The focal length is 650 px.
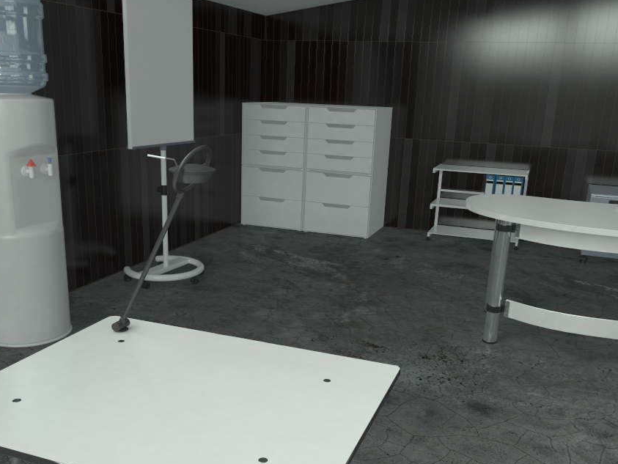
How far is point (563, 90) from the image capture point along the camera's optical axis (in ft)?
18.6

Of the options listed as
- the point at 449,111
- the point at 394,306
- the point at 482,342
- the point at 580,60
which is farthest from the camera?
the point at 449,111

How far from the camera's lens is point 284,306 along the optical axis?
13.3 ft

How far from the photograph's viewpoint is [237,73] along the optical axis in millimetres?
6020

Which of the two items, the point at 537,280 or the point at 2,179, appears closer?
the point at 2,179

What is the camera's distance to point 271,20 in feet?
21.2

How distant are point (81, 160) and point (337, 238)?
2519 mm

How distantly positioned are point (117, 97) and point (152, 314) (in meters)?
1.56

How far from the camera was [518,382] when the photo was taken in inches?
123

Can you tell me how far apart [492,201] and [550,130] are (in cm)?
245

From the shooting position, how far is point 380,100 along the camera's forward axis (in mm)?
6237

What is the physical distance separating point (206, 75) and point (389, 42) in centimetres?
178

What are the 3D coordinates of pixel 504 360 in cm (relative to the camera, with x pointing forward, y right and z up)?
(337, 102, -67)

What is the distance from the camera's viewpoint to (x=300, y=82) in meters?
6.48

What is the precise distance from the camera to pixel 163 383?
1542 millimetres

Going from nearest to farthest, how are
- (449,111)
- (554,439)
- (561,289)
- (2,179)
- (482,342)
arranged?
1. (554,439)
2. (2,179)
3. (482,342)
4. (561,289)
5. (449,111)

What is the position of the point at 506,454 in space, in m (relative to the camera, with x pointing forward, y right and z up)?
(2.51, 0.77, -0.86)

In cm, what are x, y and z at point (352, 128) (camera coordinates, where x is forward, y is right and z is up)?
(577, 39, 91)

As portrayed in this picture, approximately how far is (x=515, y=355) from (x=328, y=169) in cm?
292

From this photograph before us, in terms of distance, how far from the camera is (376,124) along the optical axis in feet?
18.8

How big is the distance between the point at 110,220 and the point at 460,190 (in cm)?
325

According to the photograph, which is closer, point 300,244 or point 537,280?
point 537,280

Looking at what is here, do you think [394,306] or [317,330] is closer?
[317,330]
